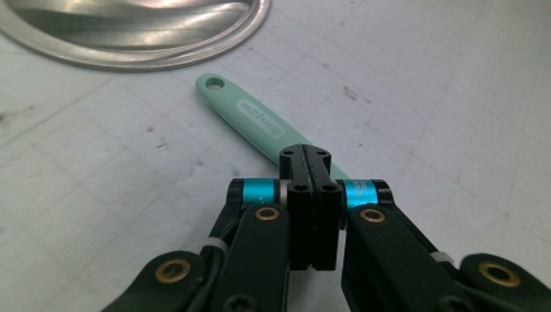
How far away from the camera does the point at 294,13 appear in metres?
0.170

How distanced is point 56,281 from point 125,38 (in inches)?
4.08

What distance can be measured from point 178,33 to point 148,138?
6.0cm

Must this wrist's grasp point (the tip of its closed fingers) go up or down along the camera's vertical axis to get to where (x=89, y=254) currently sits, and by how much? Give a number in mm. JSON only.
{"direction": "down", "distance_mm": 24}

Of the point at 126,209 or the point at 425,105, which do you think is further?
the point at 425,105

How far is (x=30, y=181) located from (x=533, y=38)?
31.3cm

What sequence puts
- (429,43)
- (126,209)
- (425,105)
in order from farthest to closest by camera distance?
(429,43) → (425,105) → (126,209)

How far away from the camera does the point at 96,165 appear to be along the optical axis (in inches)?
4.05

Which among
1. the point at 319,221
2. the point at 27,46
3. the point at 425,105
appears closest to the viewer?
the point at 319,221

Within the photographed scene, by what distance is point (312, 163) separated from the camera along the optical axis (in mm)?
84

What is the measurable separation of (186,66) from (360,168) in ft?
0.307

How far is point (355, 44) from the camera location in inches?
6.53

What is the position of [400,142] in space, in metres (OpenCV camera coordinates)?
(0.060, -0.007, 0.135)

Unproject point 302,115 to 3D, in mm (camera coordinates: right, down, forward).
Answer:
(12, -19, 132)

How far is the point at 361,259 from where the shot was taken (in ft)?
0.198

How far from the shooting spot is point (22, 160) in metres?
0.099

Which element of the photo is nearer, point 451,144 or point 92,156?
point 92,156

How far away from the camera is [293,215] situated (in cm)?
7.2

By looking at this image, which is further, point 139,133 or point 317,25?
point 317,25

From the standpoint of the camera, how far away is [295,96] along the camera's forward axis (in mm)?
137

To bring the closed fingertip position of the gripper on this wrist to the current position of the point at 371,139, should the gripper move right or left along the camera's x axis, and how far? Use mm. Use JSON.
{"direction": "right", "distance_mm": 35}

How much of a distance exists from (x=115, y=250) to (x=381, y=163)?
10.9cm

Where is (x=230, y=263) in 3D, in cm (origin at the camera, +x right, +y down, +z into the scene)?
(-0.8, 1.9, 5.1)

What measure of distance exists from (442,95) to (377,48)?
46 mm

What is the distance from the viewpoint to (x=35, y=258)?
8.5 centimetres

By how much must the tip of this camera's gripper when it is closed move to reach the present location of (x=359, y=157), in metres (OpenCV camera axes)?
(0.028, -0.007, 0.013)

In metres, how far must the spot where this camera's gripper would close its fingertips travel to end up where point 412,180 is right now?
0.053
